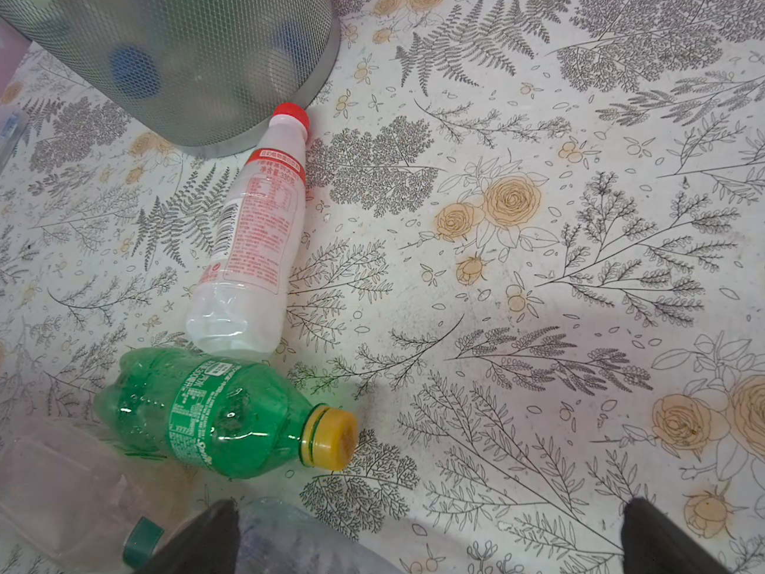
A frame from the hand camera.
Which is more close to camera, the red cap located at (286, 108) or the bottle located at (200, 409)?
the bottle
The yellow cap located at (329, 441) width?
2.9cm
What's the depth to the yellow cap located at (329, 441)?
20.9cm
